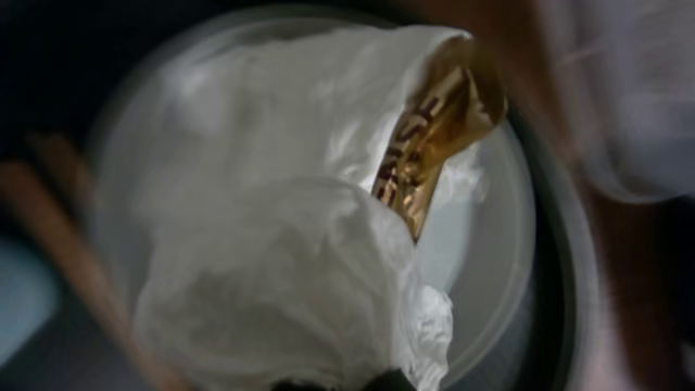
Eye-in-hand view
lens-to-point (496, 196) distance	16 centimetres
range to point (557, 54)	14 centimetres
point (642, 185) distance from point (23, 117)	27 centimetres
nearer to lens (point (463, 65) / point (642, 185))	point (463, 65)
